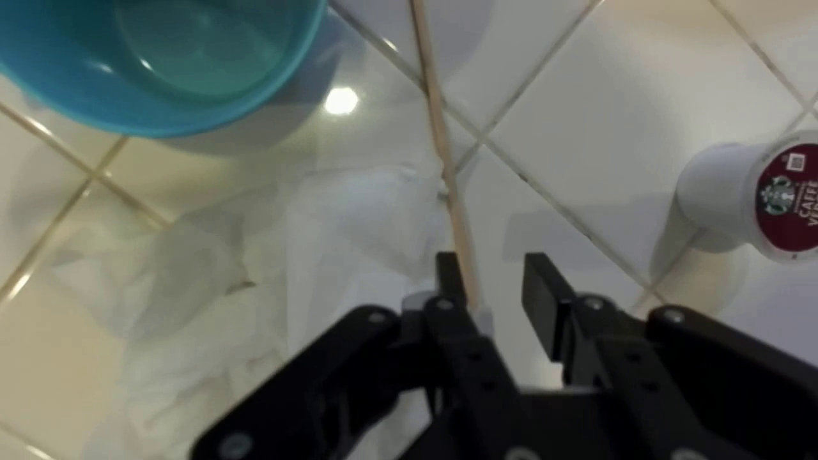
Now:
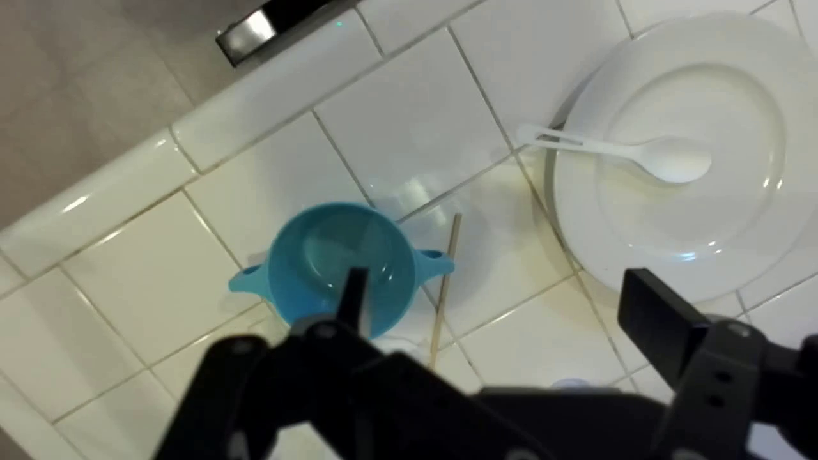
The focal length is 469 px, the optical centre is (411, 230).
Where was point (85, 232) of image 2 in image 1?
out of view
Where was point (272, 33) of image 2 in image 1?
hidden
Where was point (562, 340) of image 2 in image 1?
[674, 80]
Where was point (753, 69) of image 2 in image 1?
out of view
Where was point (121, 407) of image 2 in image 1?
out of view
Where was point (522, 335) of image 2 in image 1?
[600, 93]
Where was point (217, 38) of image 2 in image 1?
hidden
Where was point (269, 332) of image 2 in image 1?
[131, 237]
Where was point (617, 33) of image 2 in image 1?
out of view
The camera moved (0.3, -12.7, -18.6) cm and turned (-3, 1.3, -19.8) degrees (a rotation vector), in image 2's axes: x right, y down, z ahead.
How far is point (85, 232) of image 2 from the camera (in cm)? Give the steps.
In image 1: out of view, so can't triangulate
Depth ≈ 34.2 cm
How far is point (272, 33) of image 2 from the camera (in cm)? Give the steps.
In image 1: hidden, so can't triangulate
Depth ≈ 107.3 cm
